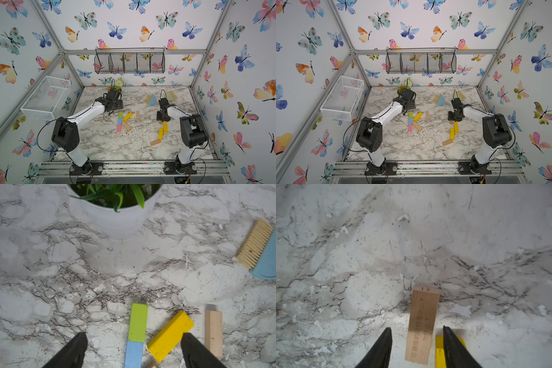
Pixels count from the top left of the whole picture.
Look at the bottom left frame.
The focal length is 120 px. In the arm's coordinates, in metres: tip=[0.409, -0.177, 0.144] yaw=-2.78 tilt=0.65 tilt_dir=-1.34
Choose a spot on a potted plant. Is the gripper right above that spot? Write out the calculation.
Potted plant: pixel (118, 219)
Going straight down, the gripper lands at: (126, 312)
Error right in the picture: about -0.015 m
Error up in the picture: about 0.116 m
Picture right, in the arm's axes = (cos(yaw), sin(yaw)) = (cos(-2.78), sin(-2.78)) = (-0.935, -0.354)
Picture up, in the arm's axes = (-sin(yaw), cos(yaw)) = (0.354, -0.935)
Move = error right * picture right + error up * picture up = -0.015 * (-0.935, -0.354) + 0.116 * (0.354, -0.935) = (0.055, -0.103) m
Goal = tip + move = (0.409, -0.177) + (0.055, -0.103) = (0.464, -0.280) m
Distance to move = sqrt(0.055^2 + (-0.103)^2) = 0.117 m
Lined up (within 0.02 m)? 0.117 >= 0.02, so no
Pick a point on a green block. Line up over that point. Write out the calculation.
Green block: pixel (138, 322)
Going straight down, the gripper lands at: (126, 312)
Error right in the picture: about 0.021 m
Error up in the picture: about -0.014 m
Picture right, in the arm's axes = (cos(yaw), sin(yaw)) = (cos(-2.78), sin(-2.78)) = (-0.935, -0.354)
Picture up, in the arm's axes = (-sin(yaw), cos(yaw)) = (0.354, -0.935)
Move = error right * picture right + error up * picture up = 0.021 * (-0.935, -0.354) + (-0.014) * (0.354, -0.935) = (-0.025, 0.006) m
Goal = tip + move = (0.409, -0.177) + (-0.025, 0.006) = (0.384, -0.171) m
Distance to move = sqrt((-0.025)^2 + 0.006^2) = 0.026 m
Lined up before moving (within 0.02 m)? 0.026 >= 0.02, so no
